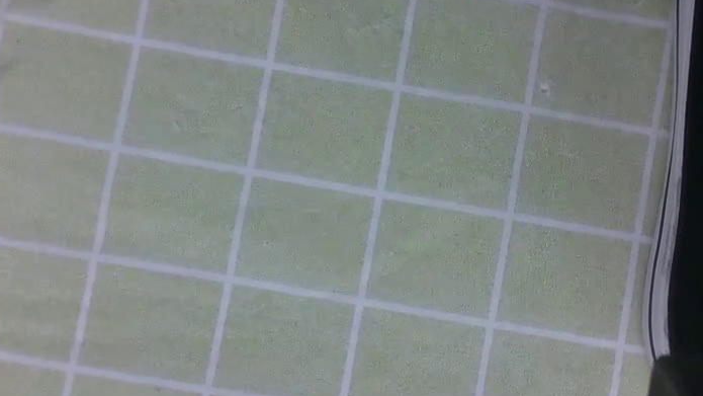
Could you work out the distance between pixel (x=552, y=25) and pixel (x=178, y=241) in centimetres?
Around 16.6 cm

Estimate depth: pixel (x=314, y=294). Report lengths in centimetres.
Around 34.5 cm

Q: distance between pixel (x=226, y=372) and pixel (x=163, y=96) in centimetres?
Around 10.7 cm

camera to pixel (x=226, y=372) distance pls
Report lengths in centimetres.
Around 34.4 cm

